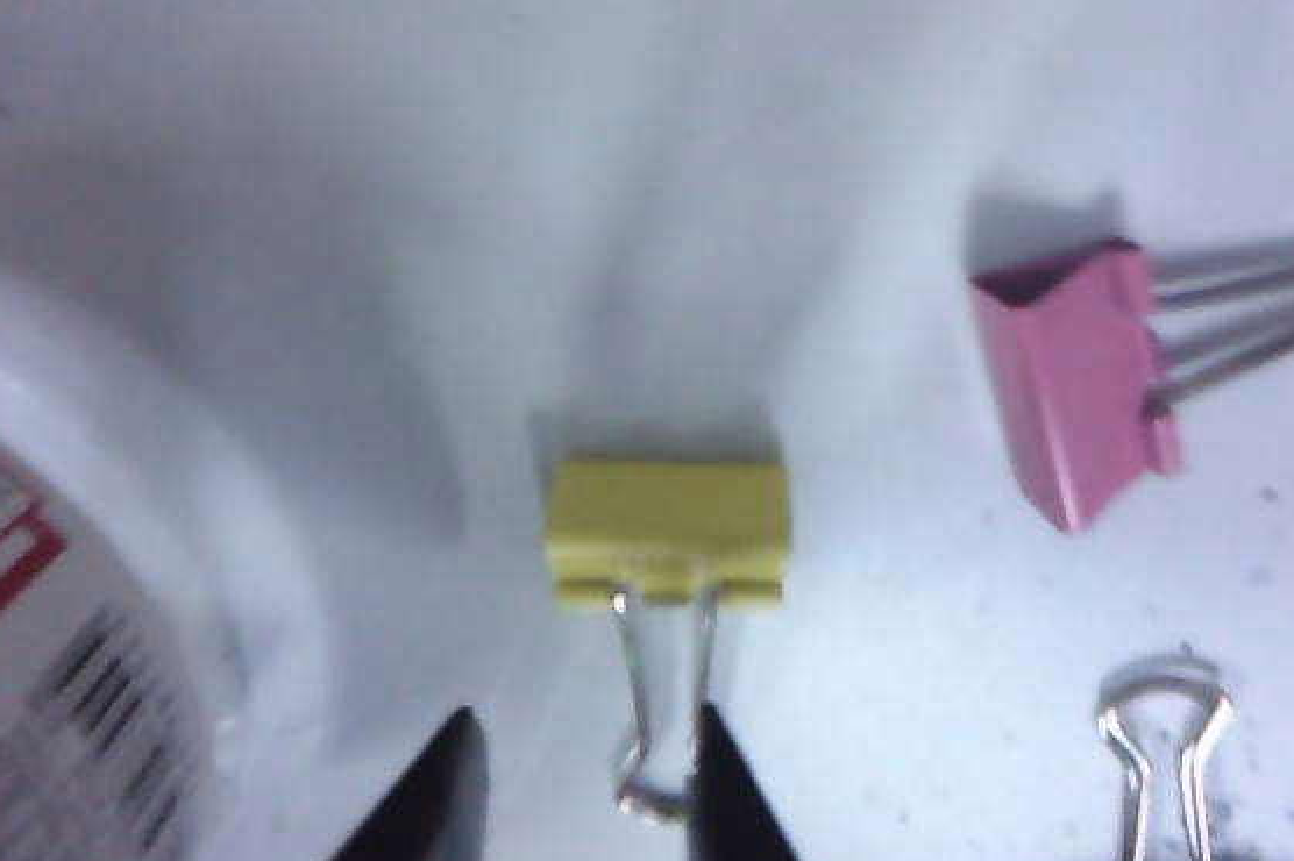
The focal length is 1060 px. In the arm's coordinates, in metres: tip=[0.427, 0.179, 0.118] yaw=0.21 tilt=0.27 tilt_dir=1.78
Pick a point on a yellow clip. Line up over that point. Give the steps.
Yellow clip: pixel (669, 531)
Spot straight below the gripper: (617, 597)
Gap right in the picture ≈ 0.006 m
Gap up in the picture ≈ 0.010 m
Picture right, in the arm's axes = (cos(yaw), sin(yaw)) = (cos(0.21), sin(0.21)) = (0.978, 0.208)
Picture up, in the arm's axes = (-sin(yaw), cos(yaw)) = (-0.208, 0.978)
Move = gap right × picture right + gap up × picture up = 0.006 × (0.978, 0.208) + 0.010 × (-0.208, 0.978) = (0.004, 0.011) m
New position = tip + move = (0.427, 0.179) + (0.004, 0.011) = (0.431, 0.190) m
Length of the move = √(0.004² + 0.011²) = 0.012 m
Lined up already (within 0.02 m)? 0.012 < 0.02, so yes
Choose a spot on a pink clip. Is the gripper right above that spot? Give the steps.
Pink clip: pixel (1071, 347)
Spot straight below the gripper: (617, 597)
Gap right in the picture ≈ 0.046 m
Gap up in the picture ≈ 0.029 m
Picture right, in the arm's axes = (cos(yaw), sin(yaw)) = (cos(0.21), sin(0.21)) = (0.978, 0.208)
Picture up, in the arm's axes = (-sin(yaw), cos(yaw)) = (-0.208, 0.978)
Move = gap right × picture right + gap up × picture up = 0.046 × (0.978, 0.208) + 0.029 × (-0.208, 0.978) = (0.039, 0.038) m
New position = tip + move = (0.427, 0.179) + (0.039, 0.038) = (0.466, 0.217) m
Length of the move = √(0.039² + 0.038²) = 0.054 m
Lined up (within 0.02 m)? 0.054 ≥ 0.02, so no
